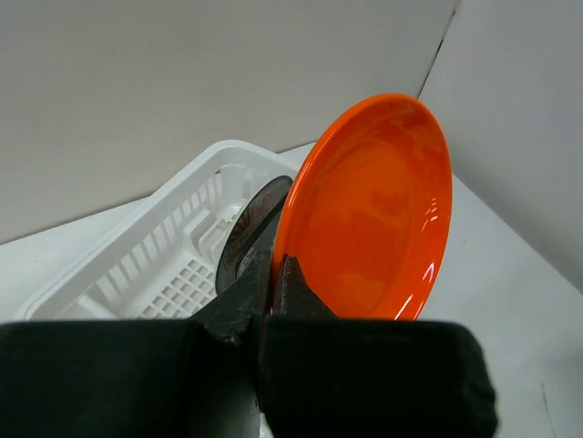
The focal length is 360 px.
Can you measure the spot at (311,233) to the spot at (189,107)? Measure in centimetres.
approx 47.3 centimetres

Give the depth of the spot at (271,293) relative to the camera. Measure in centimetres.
Roughly 11.3 centimetres.

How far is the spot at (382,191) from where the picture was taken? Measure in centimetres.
It's roughly 20.0 centimetres from the lens.

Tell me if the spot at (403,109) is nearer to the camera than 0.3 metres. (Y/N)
Y.

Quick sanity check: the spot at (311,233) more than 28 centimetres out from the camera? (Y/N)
N.

